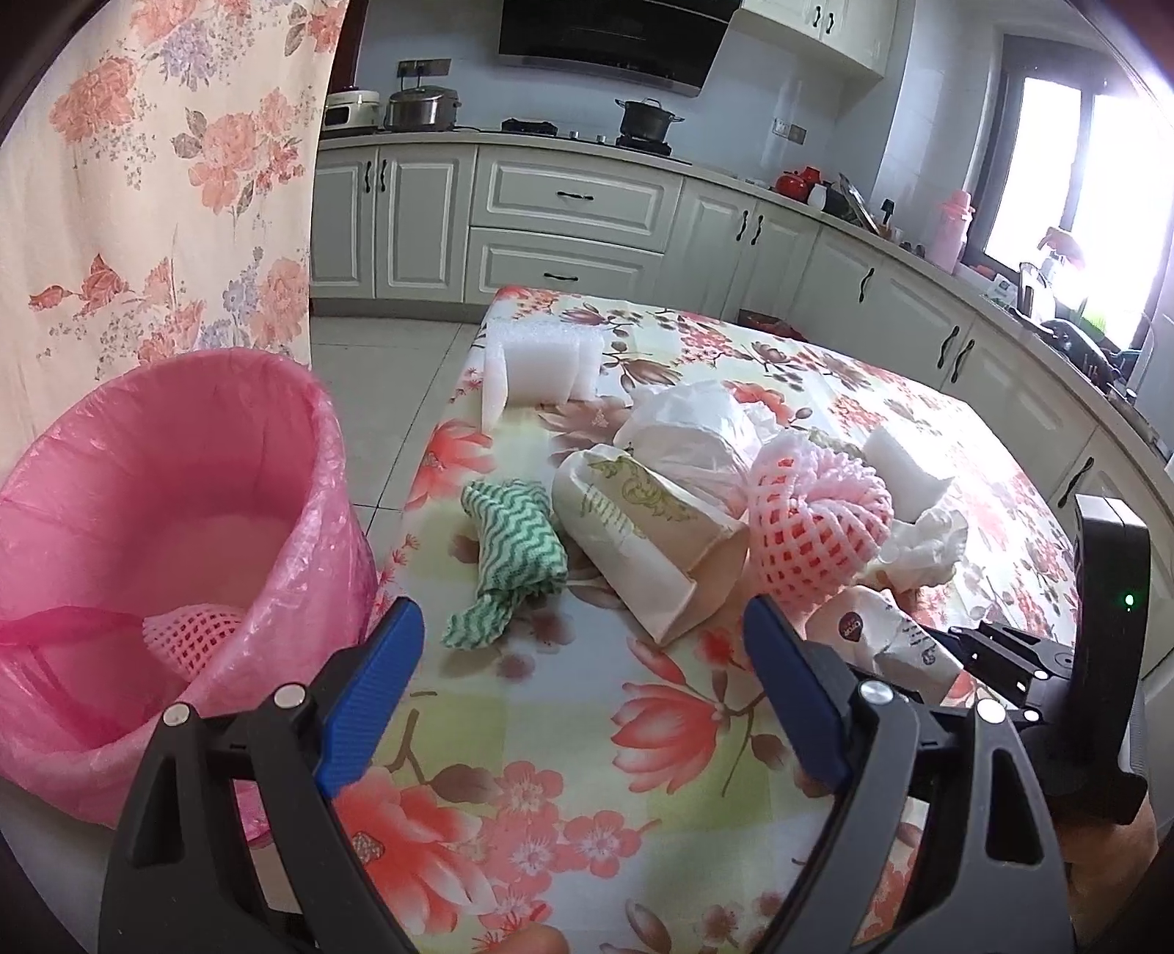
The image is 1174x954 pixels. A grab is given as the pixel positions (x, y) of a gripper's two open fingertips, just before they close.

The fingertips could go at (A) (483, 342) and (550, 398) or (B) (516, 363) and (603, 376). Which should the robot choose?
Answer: A

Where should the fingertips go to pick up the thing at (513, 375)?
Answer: [[477, 363], [603, 382]]

